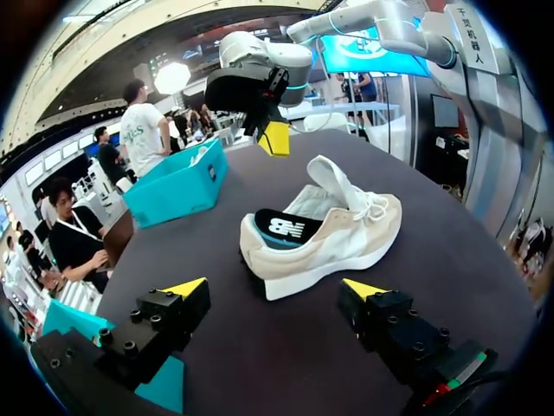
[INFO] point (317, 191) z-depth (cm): 26.1
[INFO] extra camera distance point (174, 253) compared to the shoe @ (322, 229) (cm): 17.6
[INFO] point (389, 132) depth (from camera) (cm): 154.8
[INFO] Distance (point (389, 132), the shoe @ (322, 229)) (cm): 197.7
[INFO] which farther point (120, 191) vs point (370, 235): point (120, 191)
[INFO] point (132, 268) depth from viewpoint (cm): 36.0
